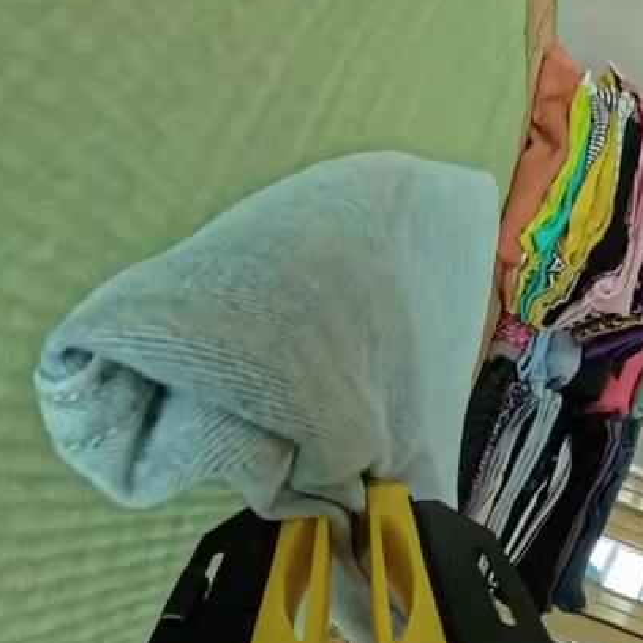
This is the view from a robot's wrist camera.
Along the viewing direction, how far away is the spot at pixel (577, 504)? 1.051 metres.
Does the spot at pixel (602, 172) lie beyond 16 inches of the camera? Yes.
